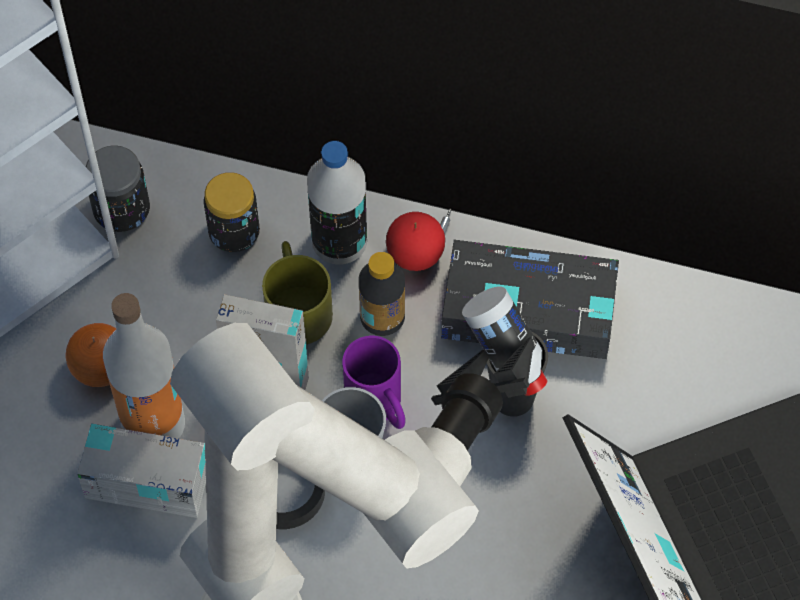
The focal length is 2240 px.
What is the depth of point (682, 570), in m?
2.558
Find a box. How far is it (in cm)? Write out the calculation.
Pixel: (143, 470)
Endpoints: (136, 507), (149, 433)
Apparent size = √((149 - 136)² + (507 - 433)²) = 75 px
Actual size ≈ 9.3 cm
Depth = focal length × actual size / apparent size = 2240 × 9.3 / 75 = 277.8 cm
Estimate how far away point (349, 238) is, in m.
2.740
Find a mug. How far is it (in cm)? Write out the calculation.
Pixel: (376, 373)
Endpoints: (344, 385), (400, 381)
Apparent size = √((400 - 344)² + (385 - 381)²) = 56 px
Actual size ≈ 6.7 cm
Depth = focal length × actual size / apparent size = 2240 × 6.7 / 56 = 268.0 cm
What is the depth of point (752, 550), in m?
2.597
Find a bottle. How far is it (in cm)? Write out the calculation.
Pixel: (382, 295)
Endpoints: (359, 294), (404, 294)
Apparent size = 404 - 359 = 45 px
Actual size ≈ 5.4 cm
Depth = focal length × actual size / apparent size = 2240 × 5.4 / 45 = 268.8 cm
